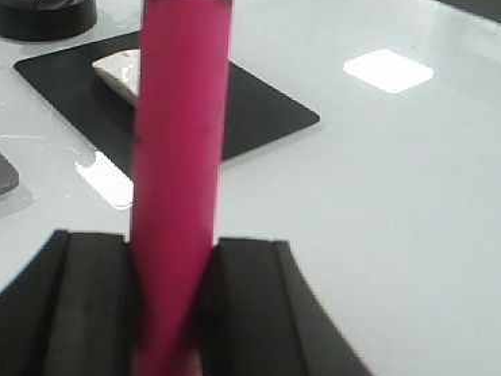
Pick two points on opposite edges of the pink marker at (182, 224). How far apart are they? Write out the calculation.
Actual size ≈ 1.3 cm
Edge pixels: (131, 221), (212, 226)
Apparent size = sqrt((212 - 131)^2 + (226 - 221)^2) = 81 px
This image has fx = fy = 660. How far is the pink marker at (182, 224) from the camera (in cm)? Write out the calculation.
Distance = focal length * actual size / apparent size = 660 * 1.3 / 81 = 10.6 cm
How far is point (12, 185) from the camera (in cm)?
41.0
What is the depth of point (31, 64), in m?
0.558
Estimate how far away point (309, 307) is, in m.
0.094
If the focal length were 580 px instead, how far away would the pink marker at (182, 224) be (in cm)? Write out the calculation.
Distance = focal length * actual size / apparent size = 580 * 1.3 / 81 = 9.3 cm
